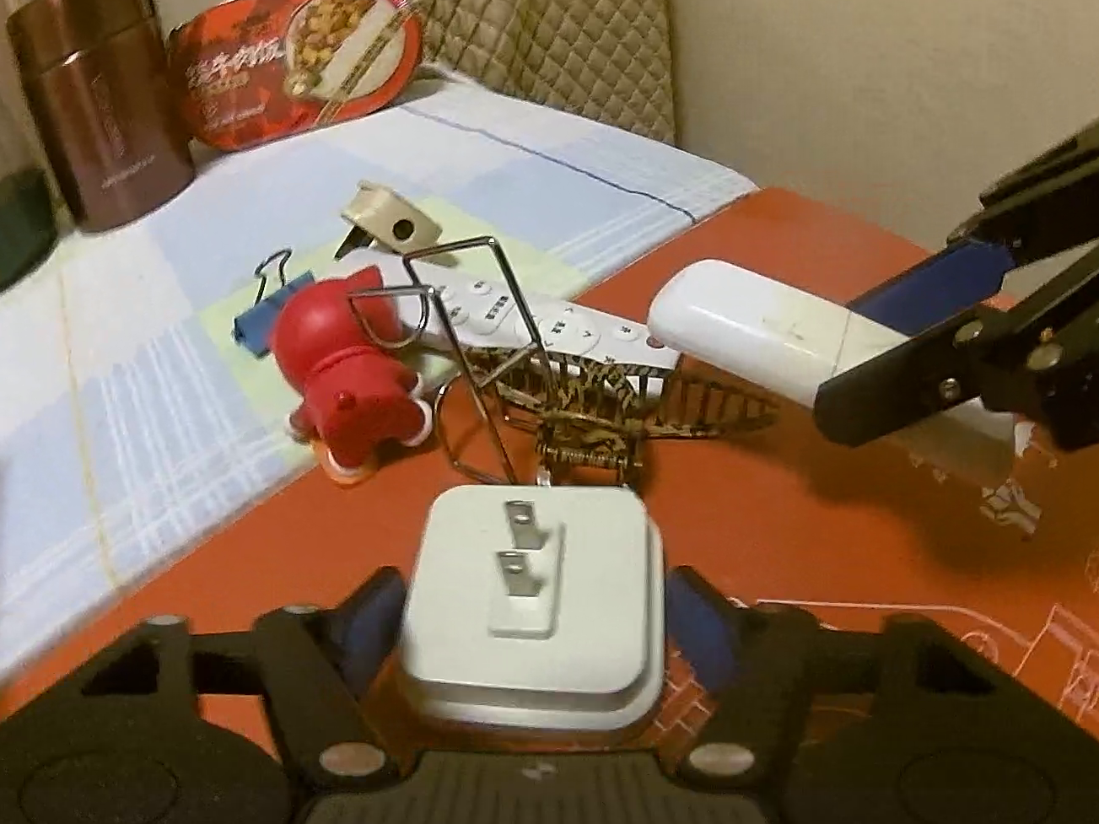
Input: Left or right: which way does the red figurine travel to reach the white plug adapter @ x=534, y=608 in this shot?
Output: right
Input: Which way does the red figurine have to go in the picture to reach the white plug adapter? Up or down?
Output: down
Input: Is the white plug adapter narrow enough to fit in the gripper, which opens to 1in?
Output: no
